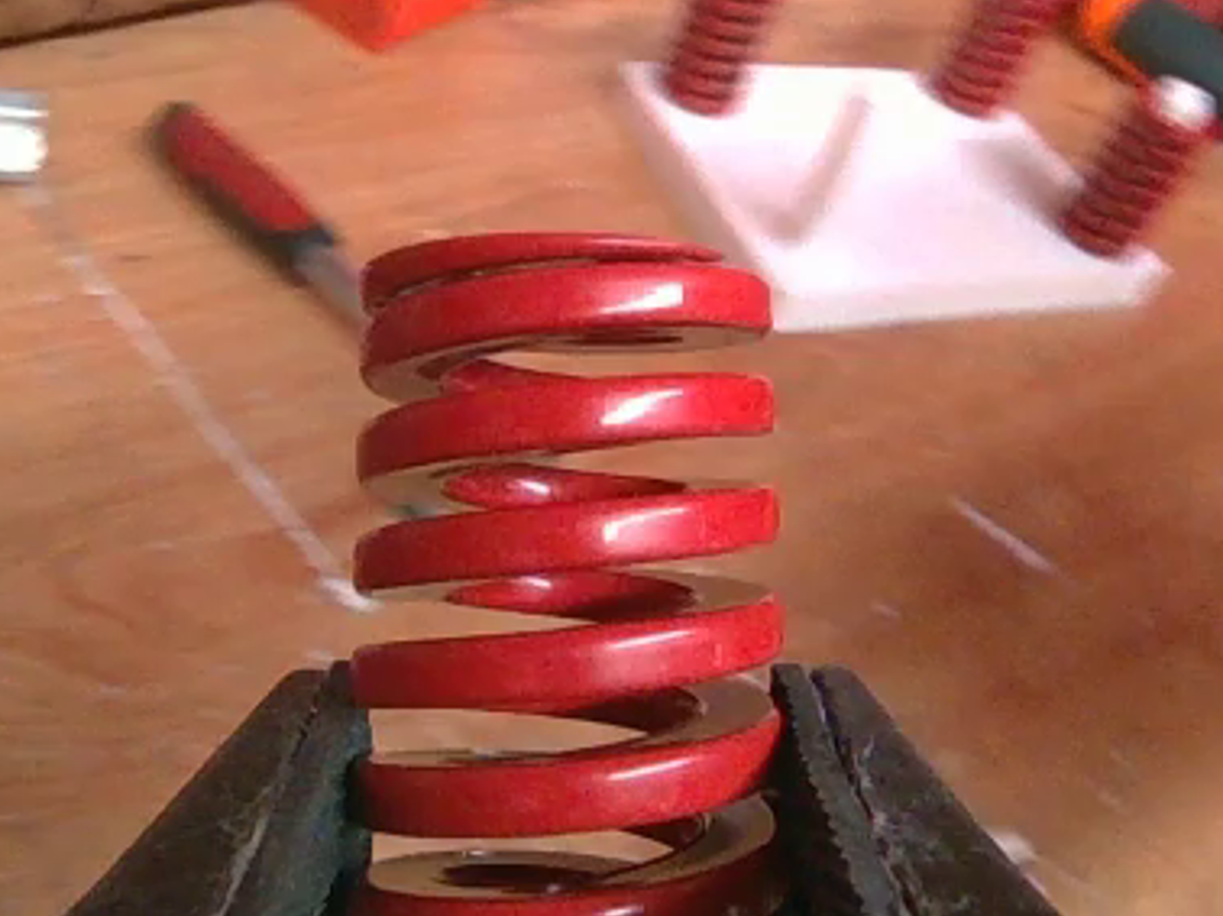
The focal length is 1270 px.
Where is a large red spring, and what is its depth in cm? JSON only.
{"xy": [1169, 124], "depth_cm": 39.3}
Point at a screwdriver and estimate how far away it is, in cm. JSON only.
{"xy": [1146, 33], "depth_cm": 55.4}
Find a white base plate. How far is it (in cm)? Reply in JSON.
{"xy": [881, 205], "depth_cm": 41.1}
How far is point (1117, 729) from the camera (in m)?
0.29
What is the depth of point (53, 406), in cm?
28.3
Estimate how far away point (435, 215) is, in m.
0.37
